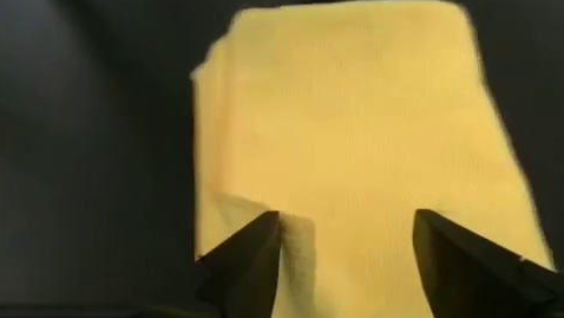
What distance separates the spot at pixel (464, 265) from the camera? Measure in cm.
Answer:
approximately 7.5 centimetres
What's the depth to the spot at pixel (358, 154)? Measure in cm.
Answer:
approximately 19.4 centimetres
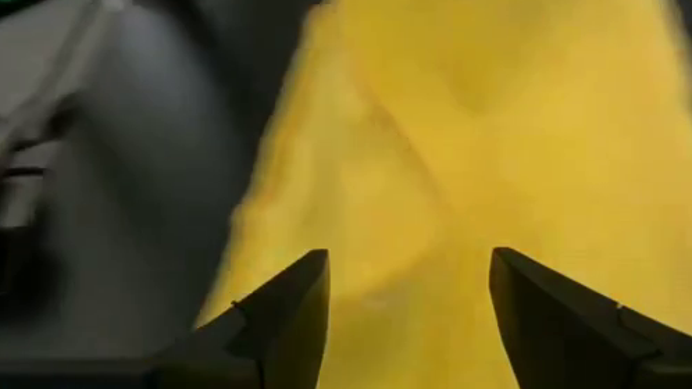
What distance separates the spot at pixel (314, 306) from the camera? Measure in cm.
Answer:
approximately 8.7 centimetres
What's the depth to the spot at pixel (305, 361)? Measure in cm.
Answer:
approximately 8.2 centimetres
